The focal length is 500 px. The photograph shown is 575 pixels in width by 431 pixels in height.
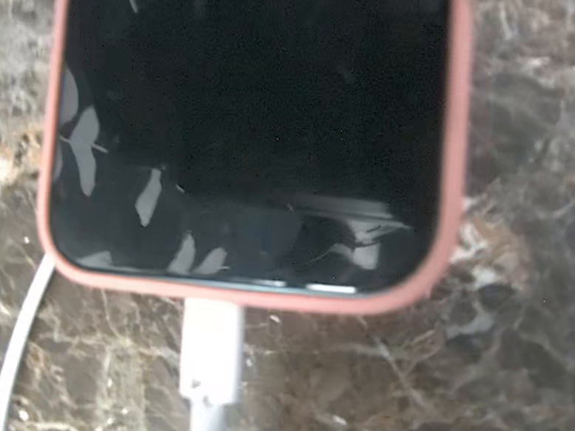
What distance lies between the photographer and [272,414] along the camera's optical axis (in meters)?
0.141

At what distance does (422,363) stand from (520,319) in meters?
0.028

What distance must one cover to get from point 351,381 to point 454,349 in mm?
29

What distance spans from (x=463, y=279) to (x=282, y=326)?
5.2 centimetres

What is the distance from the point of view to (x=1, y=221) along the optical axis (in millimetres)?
168

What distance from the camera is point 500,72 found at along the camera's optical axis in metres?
0.156

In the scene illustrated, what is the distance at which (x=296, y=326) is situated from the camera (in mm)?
146

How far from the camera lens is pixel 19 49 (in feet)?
0.601

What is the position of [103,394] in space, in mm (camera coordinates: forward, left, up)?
(149, 58, -52)

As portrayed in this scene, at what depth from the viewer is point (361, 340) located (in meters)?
0.143

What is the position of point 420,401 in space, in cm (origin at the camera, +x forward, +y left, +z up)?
(13.8, -3.6, -4.7)

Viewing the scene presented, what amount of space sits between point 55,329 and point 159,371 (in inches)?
1.53

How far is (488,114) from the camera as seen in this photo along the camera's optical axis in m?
0.154

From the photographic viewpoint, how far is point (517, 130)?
0.152m

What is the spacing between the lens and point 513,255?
0.473ft

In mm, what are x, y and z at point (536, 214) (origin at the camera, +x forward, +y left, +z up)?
(146, -68, 0)
